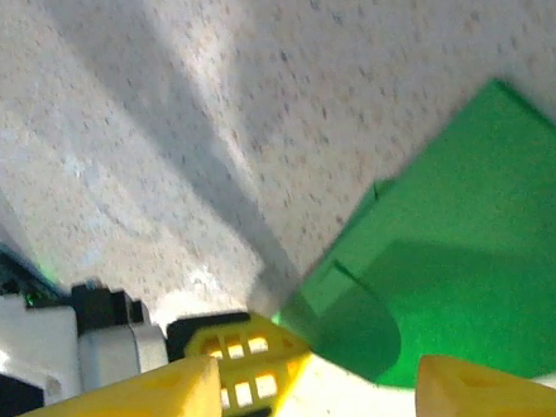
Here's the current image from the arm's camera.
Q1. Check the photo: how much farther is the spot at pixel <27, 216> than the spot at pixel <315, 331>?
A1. 214 mm

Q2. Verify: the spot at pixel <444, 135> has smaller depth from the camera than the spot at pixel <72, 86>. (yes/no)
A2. yes

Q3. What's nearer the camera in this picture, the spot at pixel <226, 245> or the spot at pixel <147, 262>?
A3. the spot at pixel <226, 245>

